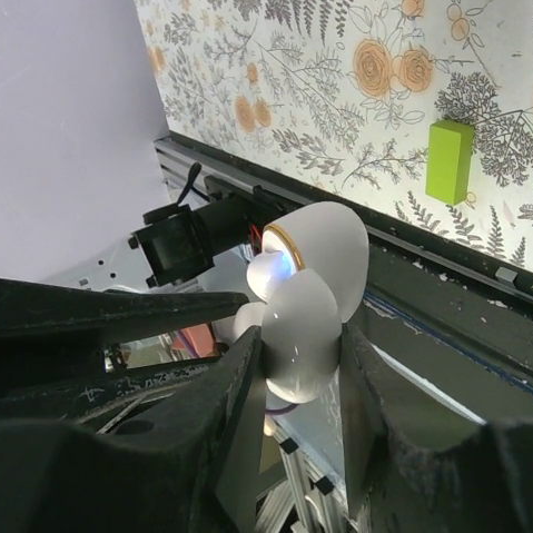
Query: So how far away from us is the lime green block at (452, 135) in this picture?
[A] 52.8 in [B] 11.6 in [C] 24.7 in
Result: [B] 11.6 in
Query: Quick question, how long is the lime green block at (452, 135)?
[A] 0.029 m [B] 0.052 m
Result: [B] 0.052 m
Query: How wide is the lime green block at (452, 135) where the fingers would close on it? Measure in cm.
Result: 2.6 cm
